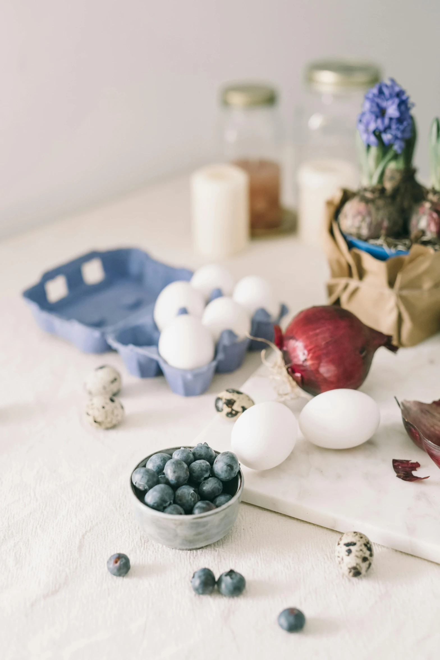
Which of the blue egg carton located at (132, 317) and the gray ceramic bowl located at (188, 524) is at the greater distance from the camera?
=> blue egg carton
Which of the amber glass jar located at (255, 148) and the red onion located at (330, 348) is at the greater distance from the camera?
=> amber glass jar
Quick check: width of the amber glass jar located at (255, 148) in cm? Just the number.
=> 6.4
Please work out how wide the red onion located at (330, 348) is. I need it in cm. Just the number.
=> 6.3
